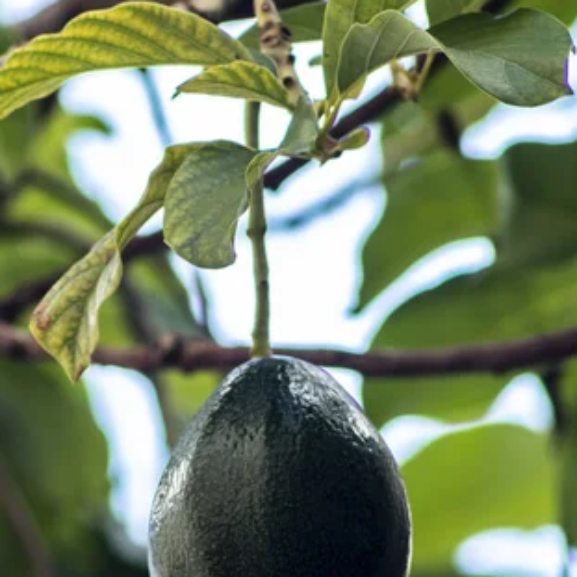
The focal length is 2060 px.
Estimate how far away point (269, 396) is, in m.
0.722
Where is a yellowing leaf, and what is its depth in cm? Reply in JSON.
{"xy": [102, 51], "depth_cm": 69.1}
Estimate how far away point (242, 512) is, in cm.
69.6
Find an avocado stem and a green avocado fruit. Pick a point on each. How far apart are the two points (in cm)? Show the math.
Avocado stem: pixel (258, 245), depth ~ 73.5 cm
Green avocado fruit: pixel (279, 527), depth ~ 69.0 cm
Gap in the image plane ~ 9.7 cm
Depth gap = 73.5 - 69.0 = 4.5 cm
Total distance = sqrt(gap in the image plane**2 + depth gap**2) = sqrt(9.7**2 + 4.5**2) = 10.7 cm
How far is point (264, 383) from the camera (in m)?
0.729
